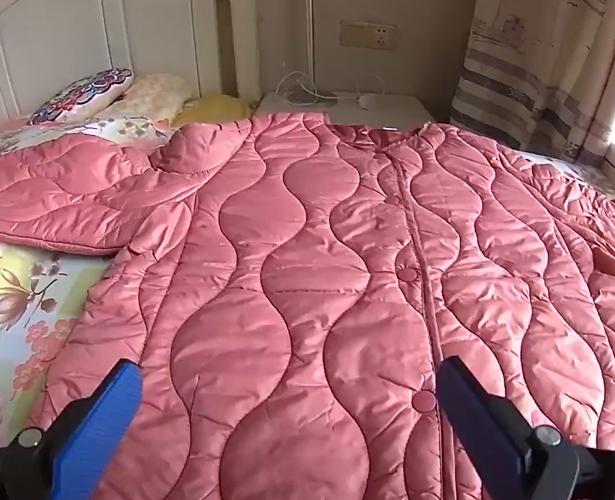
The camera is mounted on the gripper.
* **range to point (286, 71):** 106.3 centimetres
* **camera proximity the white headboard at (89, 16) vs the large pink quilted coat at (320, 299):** the large pink quilted coat
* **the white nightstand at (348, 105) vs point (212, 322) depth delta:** 76.2 centimetres
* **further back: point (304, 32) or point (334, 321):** point (304, 32)
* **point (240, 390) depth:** 19.2 centimetres
